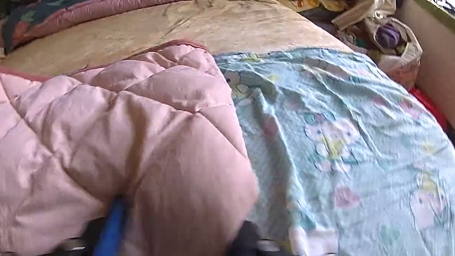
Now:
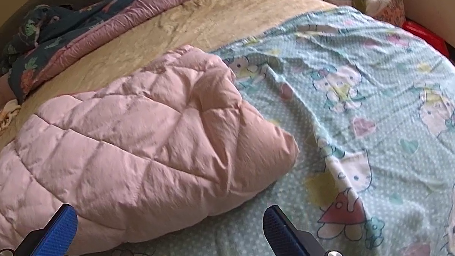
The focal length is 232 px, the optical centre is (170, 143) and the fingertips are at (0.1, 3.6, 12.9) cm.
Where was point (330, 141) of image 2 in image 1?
[302, 206]
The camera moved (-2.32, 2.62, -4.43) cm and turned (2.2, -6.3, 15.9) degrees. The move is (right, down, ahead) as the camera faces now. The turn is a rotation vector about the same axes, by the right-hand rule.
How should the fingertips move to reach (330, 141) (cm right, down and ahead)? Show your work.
Same point in image 1: (302, 206)
Lens distortion: too large to triangulate
Estimated depth ~ 20.1 cm
Right of the camera ~ 16.9 cm
Down from the camera ~ -0.2 cm
Offset = (right, down, depth) - fingertips = (16.9, -0.2, 20.1) - (0.1, 3.6, 12.9) = (16.8, -3.8, 7.2) cm
Would the fingertips close on that exact spot? no
